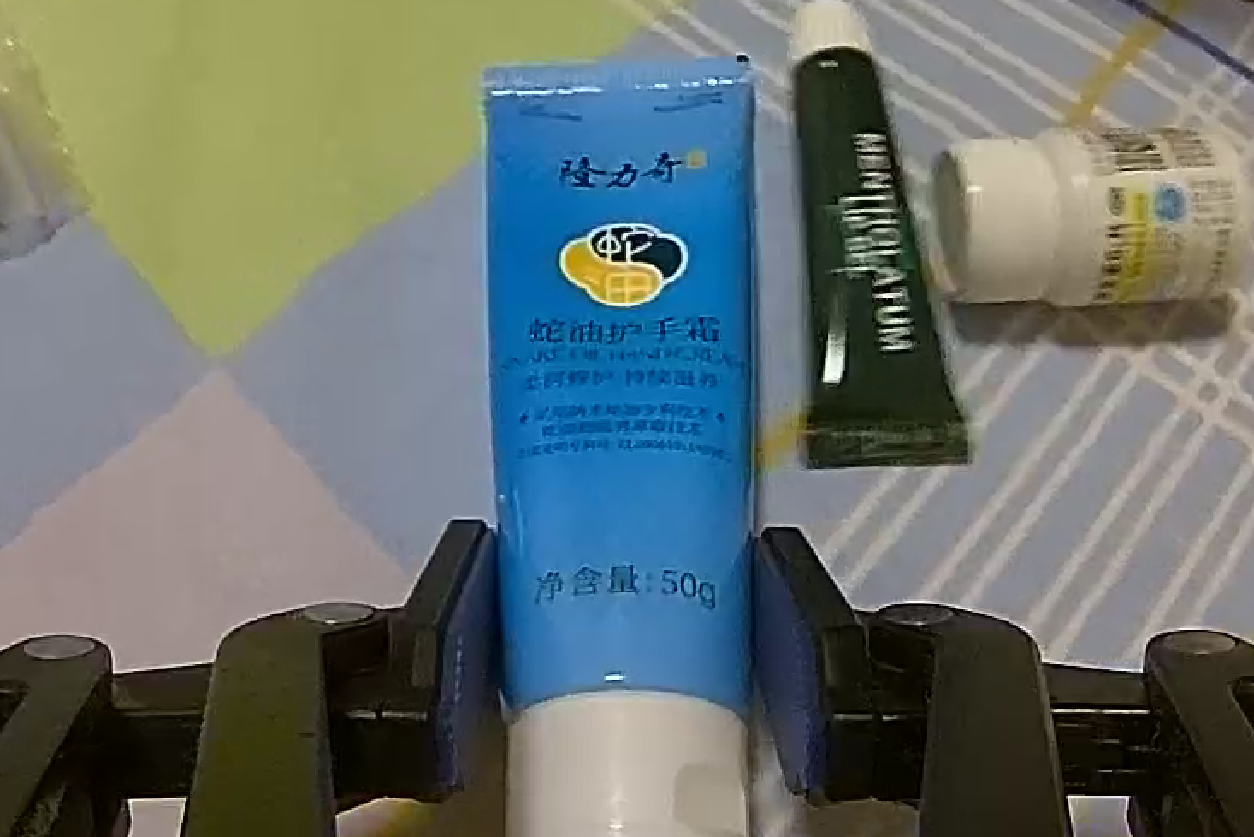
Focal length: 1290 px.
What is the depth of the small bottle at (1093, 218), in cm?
18.8
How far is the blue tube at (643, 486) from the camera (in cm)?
13.8
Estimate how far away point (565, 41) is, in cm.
22.4
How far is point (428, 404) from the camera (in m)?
0.18
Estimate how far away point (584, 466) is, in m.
0.13
